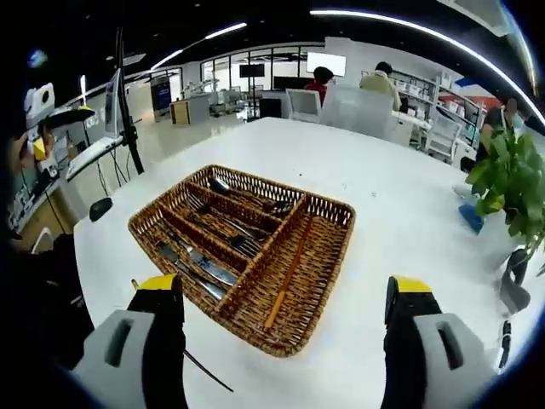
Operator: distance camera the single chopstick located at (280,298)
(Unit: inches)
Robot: 8.2 in
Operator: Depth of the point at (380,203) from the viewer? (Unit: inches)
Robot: 15.2 in
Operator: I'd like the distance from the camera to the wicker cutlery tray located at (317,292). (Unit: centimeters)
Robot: 21.9 cm
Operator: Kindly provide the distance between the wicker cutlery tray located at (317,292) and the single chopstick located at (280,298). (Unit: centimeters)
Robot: 5.1 cm
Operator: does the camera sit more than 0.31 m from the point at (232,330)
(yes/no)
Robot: no
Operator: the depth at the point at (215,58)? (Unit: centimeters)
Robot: 493.2 cm
